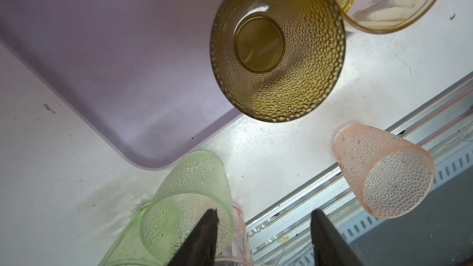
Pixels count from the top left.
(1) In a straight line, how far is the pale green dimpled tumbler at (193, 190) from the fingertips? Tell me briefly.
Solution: I'd put it at 8.1 cm.
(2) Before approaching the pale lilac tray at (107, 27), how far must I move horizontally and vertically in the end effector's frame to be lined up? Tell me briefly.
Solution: It's 13.5 cm left and 6.8 cm up.
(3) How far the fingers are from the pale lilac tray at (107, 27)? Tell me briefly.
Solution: It's 19.9 cm.
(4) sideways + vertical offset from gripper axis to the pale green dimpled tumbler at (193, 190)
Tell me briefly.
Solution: Move the gripper 5.3 cm left and 3.5 cm down.
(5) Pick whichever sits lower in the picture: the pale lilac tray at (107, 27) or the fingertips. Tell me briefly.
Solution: In the picture, the fingertips appear lower than the pale lilac tray at (107, 27).
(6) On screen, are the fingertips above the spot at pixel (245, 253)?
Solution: Yes.
